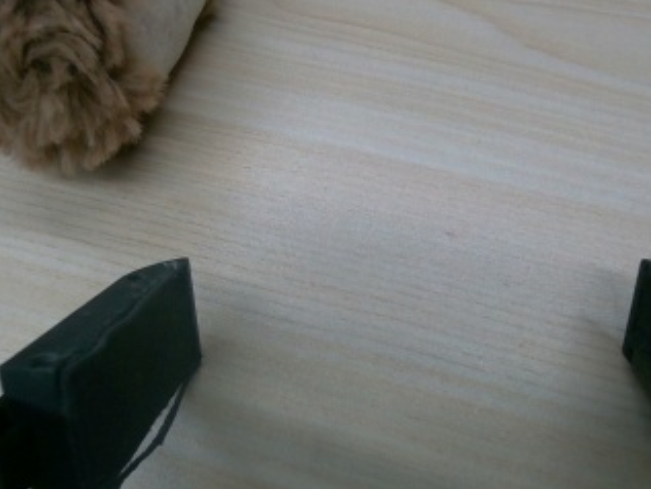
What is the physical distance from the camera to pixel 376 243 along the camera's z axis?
4.31 inches

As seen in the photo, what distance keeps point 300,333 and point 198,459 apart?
0.105 ft

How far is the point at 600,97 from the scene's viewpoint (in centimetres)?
12.3

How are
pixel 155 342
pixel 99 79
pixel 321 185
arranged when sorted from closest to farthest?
pixel 155 342
pixel 99 79
pixel 321 185

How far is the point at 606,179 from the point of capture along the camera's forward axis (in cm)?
11.1

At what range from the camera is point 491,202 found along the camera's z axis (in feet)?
0.36

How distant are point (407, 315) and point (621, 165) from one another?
72 millimetres

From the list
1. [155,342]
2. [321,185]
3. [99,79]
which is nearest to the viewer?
[155,342]

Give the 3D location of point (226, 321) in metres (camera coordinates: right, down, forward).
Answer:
(-0.022, 0.018, 0.105)

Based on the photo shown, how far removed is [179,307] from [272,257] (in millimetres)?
35

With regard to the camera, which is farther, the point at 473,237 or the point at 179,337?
the point at 473,237

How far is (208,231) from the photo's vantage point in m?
0.12

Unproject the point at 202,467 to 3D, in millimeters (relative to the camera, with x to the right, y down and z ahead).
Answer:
(-24, 45, 92)

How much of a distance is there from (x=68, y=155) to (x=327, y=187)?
0.06 m

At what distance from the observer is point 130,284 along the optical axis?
7.4 centimetres

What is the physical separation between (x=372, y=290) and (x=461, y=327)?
0.072 ft

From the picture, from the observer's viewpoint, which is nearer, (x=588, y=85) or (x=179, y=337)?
(x=179, y=337)

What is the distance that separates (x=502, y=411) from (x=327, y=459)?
3.7 cm

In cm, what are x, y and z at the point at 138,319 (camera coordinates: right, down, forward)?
(-2.7, 1.1, 6.9)

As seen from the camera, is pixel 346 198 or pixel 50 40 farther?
pixel 346 198

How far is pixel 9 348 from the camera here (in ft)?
0.35

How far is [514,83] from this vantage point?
0.13 m

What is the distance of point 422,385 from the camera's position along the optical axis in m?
0.09
